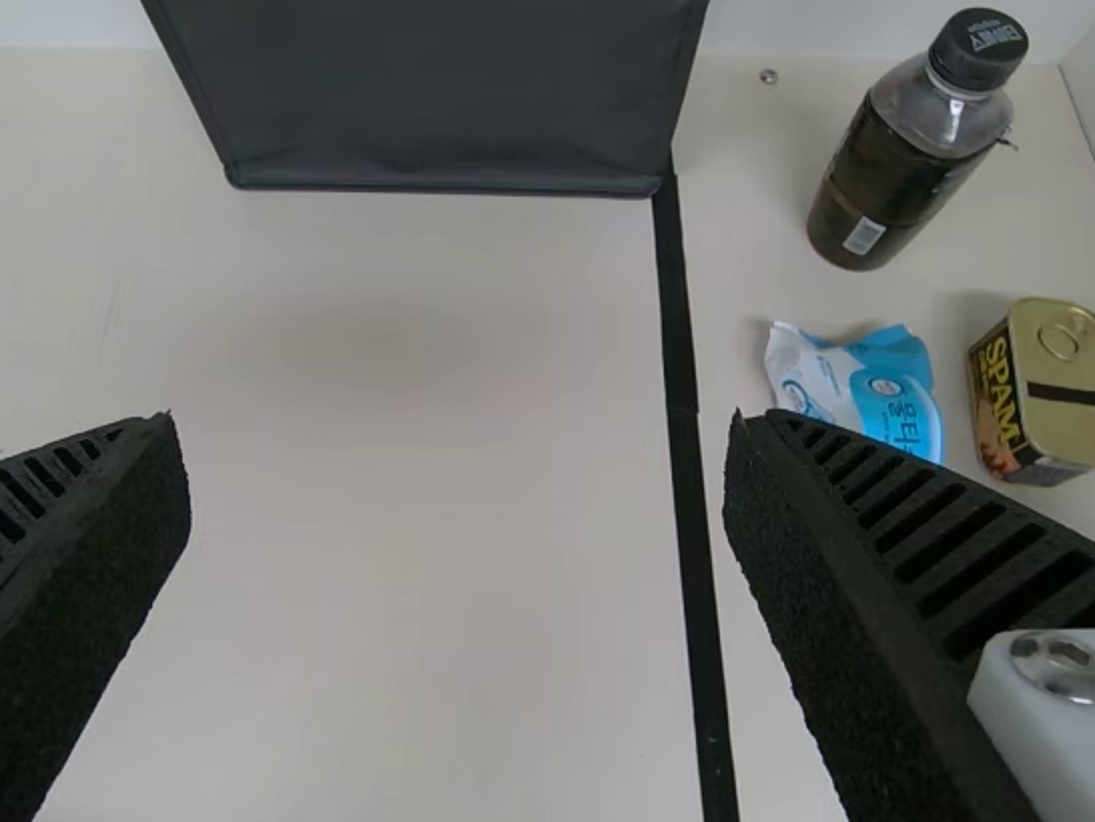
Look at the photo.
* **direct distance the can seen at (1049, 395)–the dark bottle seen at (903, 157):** 15.9 cm
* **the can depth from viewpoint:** 44.2 cm
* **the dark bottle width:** 7.4 cm
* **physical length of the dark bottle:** 17.3 cm
